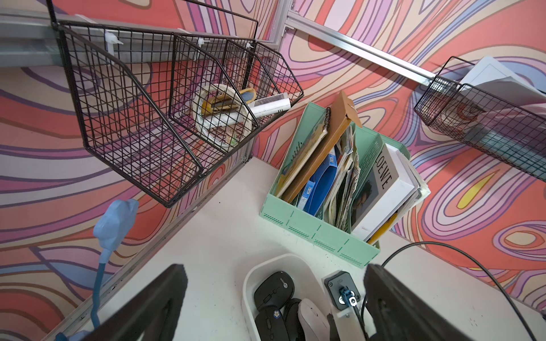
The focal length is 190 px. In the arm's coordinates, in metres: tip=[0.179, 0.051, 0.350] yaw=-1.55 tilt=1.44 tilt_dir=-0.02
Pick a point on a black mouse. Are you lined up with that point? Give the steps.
Black mouse: at (273, 293)
Going straight down, the gripper lands: below the picture
Offset right in the picture ≈ 0.104 m
Offset up in the picture ≈ 0.135 m
Picture right, in the arm's axes = (cos(yaw), sin(yaw)) = (cos(-1.55), sin(-1.55)) = (0.021, -1.000)
Picture up, in the arm's axes = (-sin(yaw), cos(yaw)) = (1.000, 0.021)
Move = offset right · picture right + offset up · picture up = 0.104 · (0.021, -1.000) + 0.135 · (1.000, 0.021) = (0.137, -0.101) m
Target = tip + move = (0.179, 0.051) + (0.137, -0.101) = (0.316, -0.050) m
Length of the move = √(0.137² + (-0.101)²) = 0.170 m
Lined up (within 0.02 m)? 0.170 ≥ 0.02, so no
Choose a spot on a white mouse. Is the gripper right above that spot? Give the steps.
White mouse: at (313, 322)
Going straight down, the gripper lands: below the picture
Offset right in the picture ≈ 0.168 m
Offset up in the picture ≈ 0.084 m
Picture right, in the arm's axes = (cos(yaw), sin(yaw)) = (cos(-1.55), sin(-1.55)) = (0.021, -1.000)
Picture up, in the arm's axes = (-sin(yaw), cos(yaw)) = (1.000, 0.021)
Move = offset right · picture right + offset up · picture up = 0.168 · (0.021, -1.000) + 0.084 · (1.000, 0.021) = (0.088, -0.166) m
Target = tip + move = (0.179, 0.051) + (0.088, -0.166) = (0.267, -0.115) m
Length of the move = √(0.088² + (-0.166)²) = 0.188 m
Lined up (within 0.02 m)? 0.188 ≥ 0.02, so no
